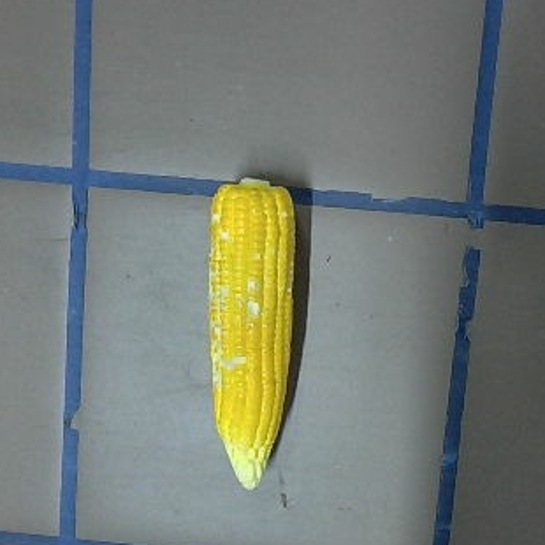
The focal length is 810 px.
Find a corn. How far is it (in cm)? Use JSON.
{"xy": [250, 213], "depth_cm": 46.2}
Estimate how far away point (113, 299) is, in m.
0.501
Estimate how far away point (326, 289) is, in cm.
49.7
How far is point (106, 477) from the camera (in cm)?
52.0
